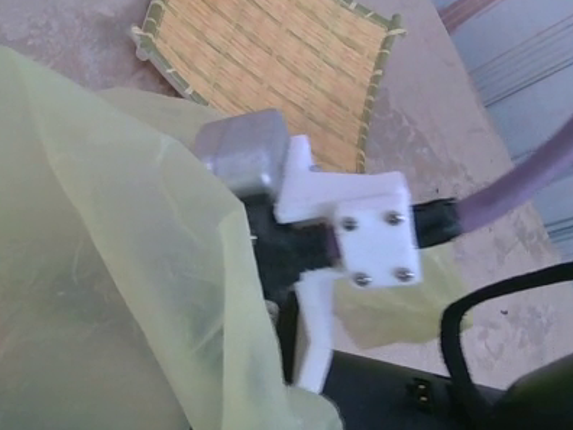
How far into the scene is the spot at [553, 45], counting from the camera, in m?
0.669 m
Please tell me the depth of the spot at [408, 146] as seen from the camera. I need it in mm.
553 mm
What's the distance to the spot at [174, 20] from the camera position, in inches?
15.7 in
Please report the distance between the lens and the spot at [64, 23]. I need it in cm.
35.3 cm
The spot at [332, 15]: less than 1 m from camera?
yes
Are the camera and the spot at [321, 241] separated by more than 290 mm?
no
